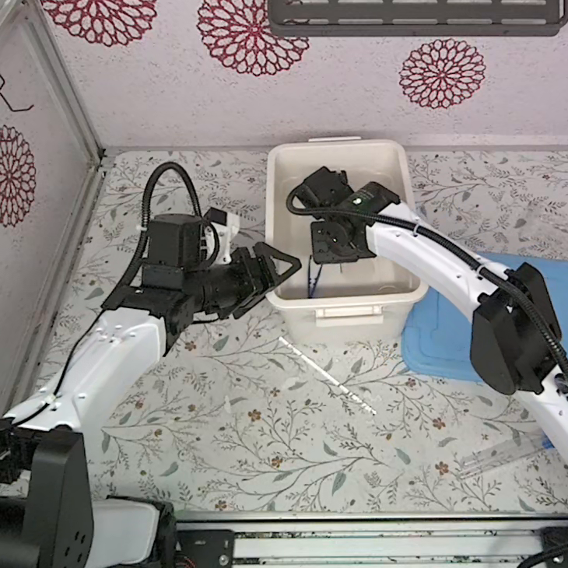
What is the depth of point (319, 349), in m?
0.95
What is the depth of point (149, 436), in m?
0.86
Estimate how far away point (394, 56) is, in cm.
112.2
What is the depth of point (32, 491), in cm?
42.0
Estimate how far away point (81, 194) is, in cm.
123.0
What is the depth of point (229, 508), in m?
0.80
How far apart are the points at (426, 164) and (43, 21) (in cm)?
77.1
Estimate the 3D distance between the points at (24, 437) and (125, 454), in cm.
44.2
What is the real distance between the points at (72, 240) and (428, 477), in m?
0.79
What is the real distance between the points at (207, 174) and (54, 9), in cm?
40.5
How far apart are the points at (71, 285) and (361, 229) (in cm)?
60.7
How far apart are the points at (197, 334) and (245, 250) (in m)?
0.28
